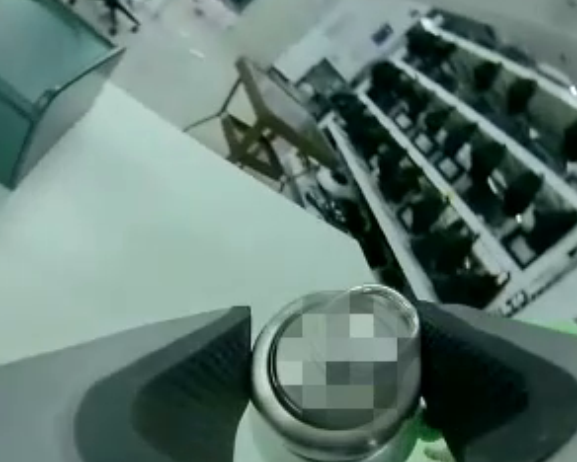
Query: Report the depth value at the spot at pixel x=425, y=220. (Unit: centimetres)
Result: The spot at pixel x=425, y=220 sits about 159.9 cm away.
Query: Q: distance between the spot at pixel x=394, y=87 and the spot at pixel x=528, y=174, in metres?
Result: They're about 1.304 m apart.
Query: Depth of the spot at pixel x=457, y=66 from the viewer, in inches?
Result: The depth is 76.5 in.
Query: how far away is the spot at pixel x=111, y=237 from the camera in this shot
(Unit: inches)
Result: I'd estimate 8.8 in.
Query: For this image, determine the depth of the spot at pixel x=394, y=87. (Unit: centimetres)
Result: 204.6 cm, roughly.
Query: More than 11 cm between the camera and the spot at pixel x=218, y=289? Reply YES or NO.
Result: YES
